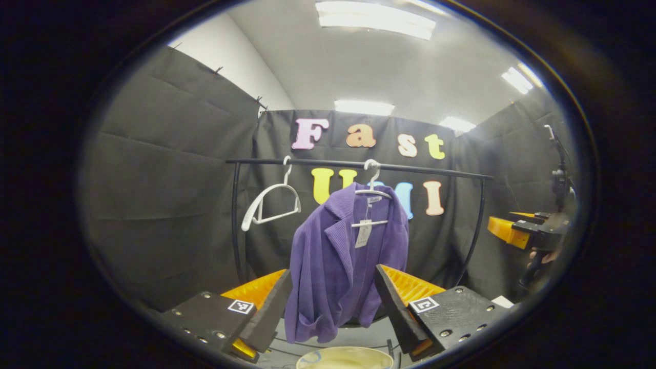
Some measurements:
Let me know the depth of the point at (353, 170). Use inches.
Depth: 49.8 in.

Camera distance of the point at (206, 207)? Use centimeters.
I'd estimate 80.9 cm.

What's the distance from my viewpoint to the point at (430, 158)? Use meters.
It's roughly 1.030 m from the lens.

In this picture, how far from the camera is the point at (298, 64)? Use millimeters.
About 1856 mm from the camera.

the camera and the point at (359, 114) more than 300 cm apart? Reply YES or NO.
NO

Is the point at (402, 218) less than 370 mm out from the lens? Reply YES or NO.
NO

